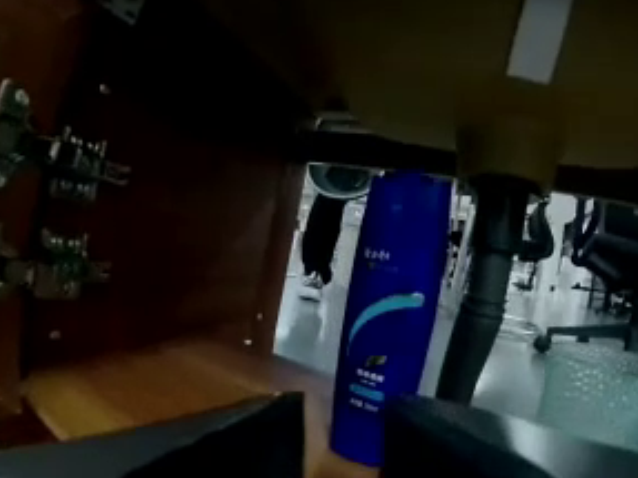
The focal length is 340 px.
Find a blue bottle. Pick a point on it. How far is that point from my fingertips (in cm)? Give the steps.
Where the fingertips would meet: pixel (327, 384), depth ≈ 10.7 cm
Blue bottle: pixel (390, 310), depth ≈ 18.9 cm
Forward = object depth - fingertip depth = 18.9 - 10.7 = 8.2 cm
Right of the fingertips ≈ 3.1 cm
Down from the fingertips ≈ -0.5 cm
Straight-line distance = √(forward² + right² + down²) = √(8.2² + 3.1² + (-0.5)²) = 8.8 cm
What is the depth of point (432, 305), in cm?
19.3
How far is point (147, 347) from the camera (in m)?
0.293
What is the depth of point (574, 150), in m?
0.216
